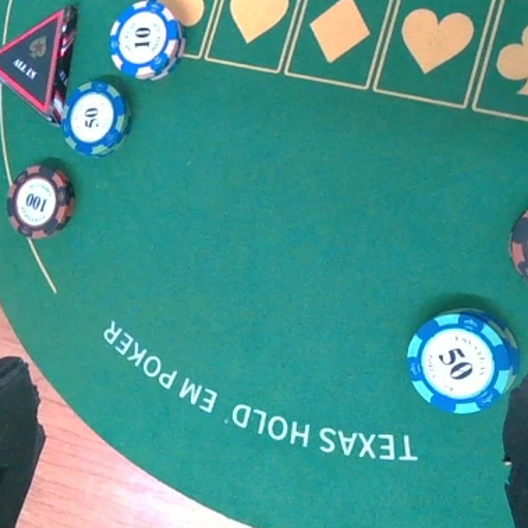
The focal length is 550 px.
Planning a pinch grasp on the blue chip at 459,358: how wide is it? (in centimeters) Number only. 4.0
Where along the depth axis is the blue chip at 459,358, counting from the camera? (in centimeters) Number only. 22.2
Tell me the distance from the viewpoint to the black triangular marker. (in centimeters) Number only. 30.8
